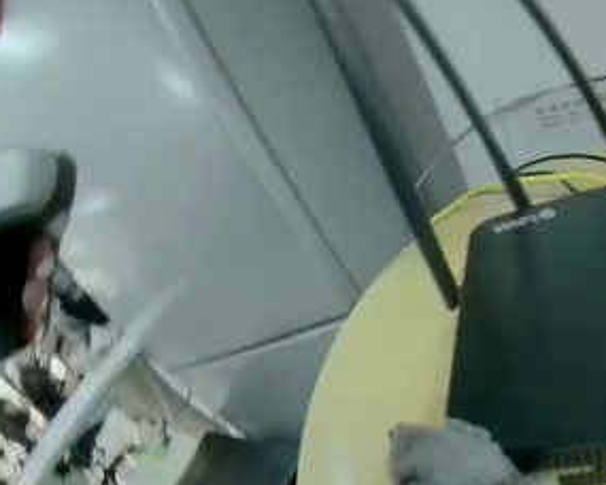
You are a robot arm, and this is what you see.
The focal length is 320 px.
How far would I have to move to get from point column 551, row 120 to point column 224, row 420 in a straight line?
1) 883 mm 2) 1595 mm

1

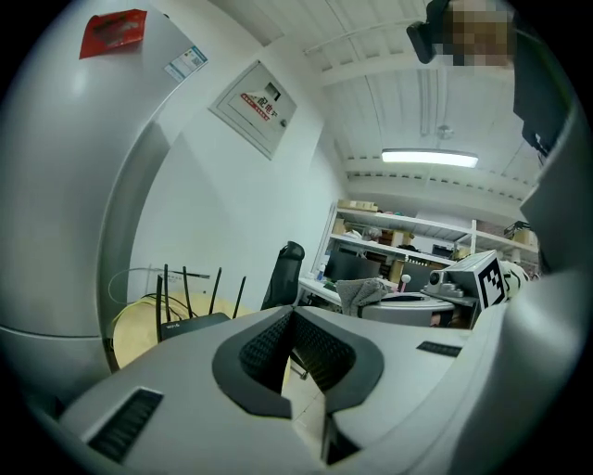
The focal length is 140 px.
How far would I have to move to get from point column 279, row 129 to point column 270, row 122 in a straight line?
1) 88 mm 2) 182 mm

1

